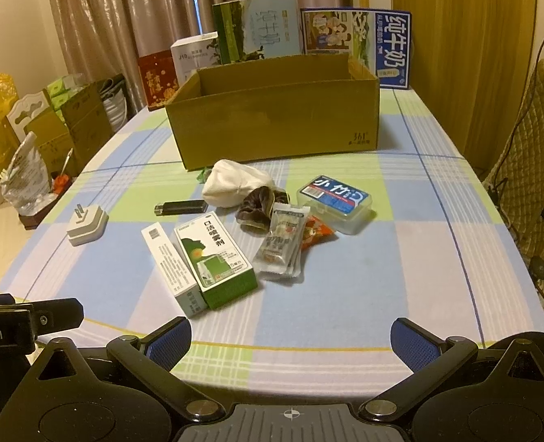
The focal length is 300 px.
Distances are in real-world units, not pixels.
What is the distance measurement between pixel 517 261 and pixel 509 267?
0.062ft

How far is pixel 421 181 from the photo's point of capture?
0.424 meters

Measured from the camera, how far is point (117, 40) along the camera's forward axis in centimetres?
142.9

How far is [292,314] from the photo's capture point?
28.6 centimetres

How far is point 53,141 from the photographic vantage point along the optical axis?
3.632 ft

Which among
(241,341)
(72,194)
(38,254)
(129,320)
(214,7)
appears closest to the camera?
(241,341)

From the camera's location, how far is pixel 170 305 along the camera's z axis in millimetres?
311

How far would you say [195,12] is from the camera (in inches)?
53.24

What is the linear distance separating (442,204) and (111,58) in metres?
2.022

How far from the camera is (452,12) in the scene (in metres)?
0.614

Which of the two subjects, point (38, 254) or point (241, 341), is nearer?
point (241, 341)

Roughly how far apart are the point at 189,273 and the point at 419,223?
0.924ft

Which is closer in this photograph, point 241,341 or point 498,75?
point 241,341

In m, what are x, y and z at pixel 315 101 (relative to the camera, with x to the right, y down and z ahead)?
(0.065, -0.184, 0.440)

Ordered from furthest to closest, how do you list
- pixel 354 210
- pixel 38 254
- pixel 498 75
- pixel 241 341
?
pixel 498 75 > pixel 38 254 > pixel 354 210 > pixel 241 341

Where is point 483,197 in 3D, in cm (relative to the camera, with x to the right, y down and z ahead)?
(31.6, -4.3, 37.9)

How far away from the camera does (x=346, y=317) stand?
0.274 m

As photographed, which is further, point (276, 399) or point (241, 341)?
point (241, 341)

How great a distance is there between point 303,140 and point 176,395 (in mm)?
467

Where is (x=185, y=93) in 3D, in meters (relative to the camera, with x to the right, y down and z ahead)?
(-0.162, -0.239, 0.520)

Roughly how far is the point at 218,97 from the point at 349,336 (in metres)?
0.376

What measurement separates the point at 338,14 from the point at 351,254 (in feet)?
2.106

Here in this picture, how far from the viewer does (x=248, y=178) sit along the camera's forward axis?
0.412 meters
